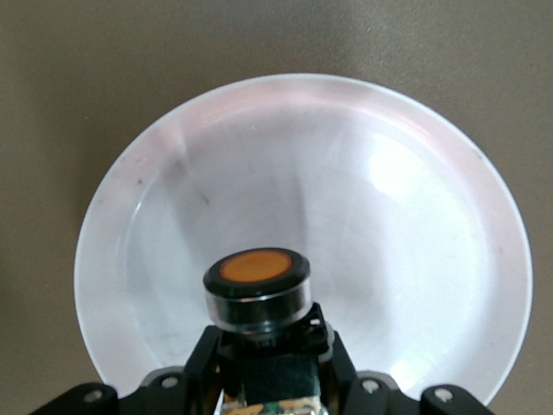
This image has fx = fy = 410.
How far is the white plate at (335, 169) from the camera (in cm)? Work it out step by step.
Real size ≈ 17.8 cm
Edges: (81, 231), (526, 241)
Size in pixels = √((526 - 81)² + (241 - 231)²) = 445 px
Depth = focal length × real size / size in pixels = 410 × 17.8 / 445 = 16.4 cm
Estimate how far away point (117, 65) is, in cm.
16.0
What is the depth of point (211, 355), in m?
0.136
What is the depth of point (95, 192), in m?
0.173
